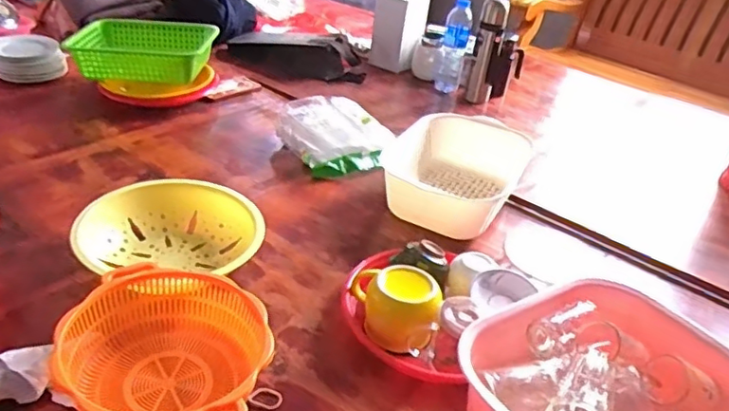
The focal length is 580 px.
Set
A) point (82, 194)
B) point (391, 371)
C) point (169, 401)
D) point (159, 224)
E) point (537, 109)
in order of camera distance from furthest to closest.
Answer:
point (537, 109), point (82, 194), point (159, 224), point (391, 371), point (169, 401)

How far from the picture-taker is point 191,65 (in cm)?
126.7

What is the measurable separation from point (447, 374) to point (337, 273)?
0.233 meters

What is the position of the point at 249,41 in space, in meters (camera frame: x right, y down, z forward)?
(-0.334, -0.475, 1.677)

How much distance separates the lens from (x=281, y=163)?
3.792 feet

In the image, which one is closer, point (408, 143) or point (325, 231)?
point (325, 231)

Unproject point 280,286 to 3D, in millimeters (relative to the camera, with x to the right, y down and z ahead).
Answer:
(-121, 115, 826)

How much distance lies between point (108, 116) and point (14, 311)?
636 millimetres

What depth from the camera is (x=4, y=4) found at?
4.782 feet

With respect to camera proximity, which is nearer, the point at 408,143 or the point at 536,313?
the point at 536,313

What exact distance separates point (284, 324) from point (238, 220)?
22.3 cm

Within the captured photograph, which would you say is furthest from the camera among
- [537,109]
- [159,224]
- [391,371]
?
[537,109]

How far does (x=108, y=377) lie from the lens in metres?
0.664

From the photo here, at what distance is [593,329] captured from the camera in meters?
0.666

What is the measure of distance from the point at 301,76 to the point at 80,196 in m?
0.720

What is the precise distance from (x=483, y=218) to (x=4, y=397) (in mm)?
695

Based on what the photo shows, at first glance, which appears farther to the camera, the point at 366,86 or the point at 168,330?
the point at 366,86

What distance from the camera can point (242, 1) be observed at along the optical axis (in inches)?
66.15

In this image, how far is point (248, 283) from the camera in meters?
0.816

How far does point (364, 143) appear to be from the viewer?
1.149 m

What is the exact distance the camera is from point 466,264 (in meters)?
0.833

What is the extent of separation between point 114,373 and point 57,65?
3.311 ft

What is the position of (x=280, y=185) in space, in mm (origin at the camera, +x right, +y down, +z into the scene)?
(-160, -38, 1092)
